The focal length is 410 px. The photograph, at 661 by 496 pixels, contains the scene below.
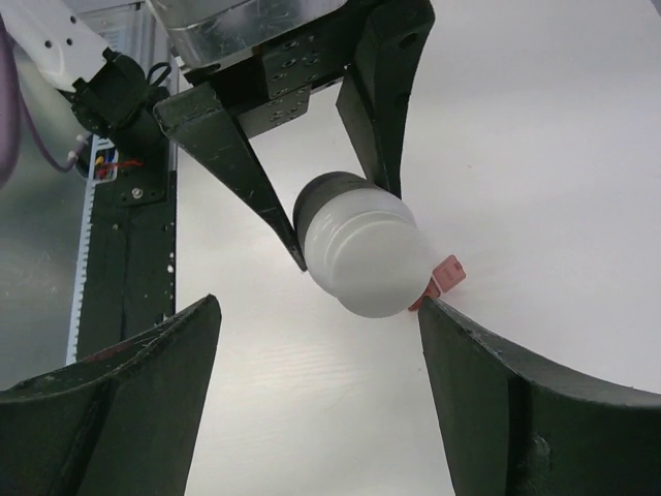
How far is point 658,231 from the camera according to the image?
0.452 m

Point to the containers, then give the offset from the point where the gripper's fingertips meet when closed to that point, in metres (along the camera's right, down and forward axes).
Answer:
(374, 262), offset (0.020, -0.016, 0.001)

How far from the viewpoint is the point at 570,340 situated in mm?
420

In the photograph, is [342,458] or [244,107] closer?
[244,107]

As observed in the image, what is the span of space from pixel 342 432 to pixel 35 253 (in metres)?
0.457

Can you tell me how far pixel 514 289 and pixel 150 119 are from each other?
0.503m

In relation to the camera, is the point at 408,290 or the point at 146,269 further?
the point at 146,269

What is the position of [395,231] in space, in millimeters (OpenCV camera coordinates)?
(23, -7, 147)

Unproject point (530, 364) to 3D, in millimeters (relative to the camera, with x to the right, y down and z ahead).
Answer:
(43, 24, 87)

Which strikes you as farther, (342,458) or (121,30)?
(121,30)

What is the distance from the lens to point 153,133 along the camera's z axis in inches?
21.42

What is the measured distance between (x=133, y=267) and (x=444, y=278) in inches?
14.80

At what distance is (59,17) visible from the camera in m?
0.392

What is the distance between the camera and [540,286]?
444 millimetres

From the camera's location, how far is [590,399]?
6.1 cm

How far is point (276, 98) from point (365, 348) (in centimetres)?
32.0

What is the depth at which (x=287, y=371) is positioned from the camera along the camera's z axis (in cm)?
44.1

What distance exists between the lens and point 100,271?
507 mm
